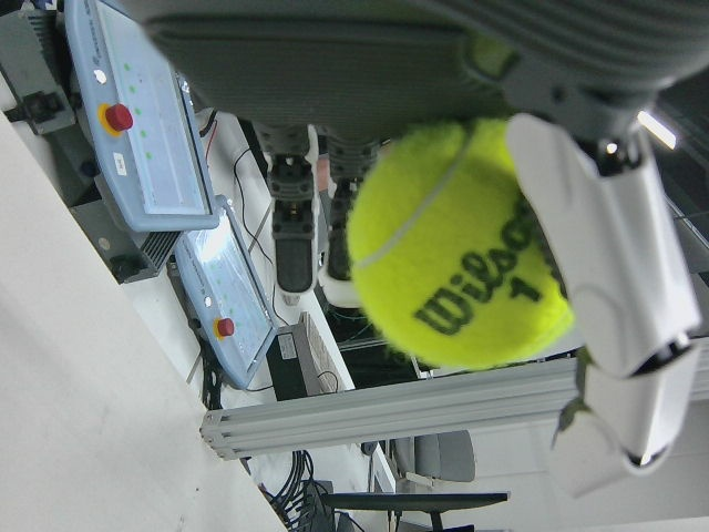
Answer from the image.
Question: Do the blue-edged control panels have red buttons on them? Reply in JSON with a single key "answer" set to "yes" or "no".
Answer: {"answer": "yes"}

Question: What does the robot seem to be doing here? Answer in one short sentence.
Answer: The robot hand seems to be grasping or holding a tennis ball.

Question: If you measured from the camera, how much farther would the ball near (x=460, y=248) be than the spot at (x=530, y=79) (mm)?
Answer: About 31 mm further away.

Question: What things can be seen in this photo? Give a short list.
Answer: Robot hand, tennis ball, two control pendants, metal bar, cables, chair

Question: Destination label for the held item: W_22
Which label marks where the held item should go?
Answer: W_22

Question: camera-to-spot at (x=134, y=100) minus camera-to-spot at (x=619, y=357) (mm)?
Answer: The gap is 501 mm.

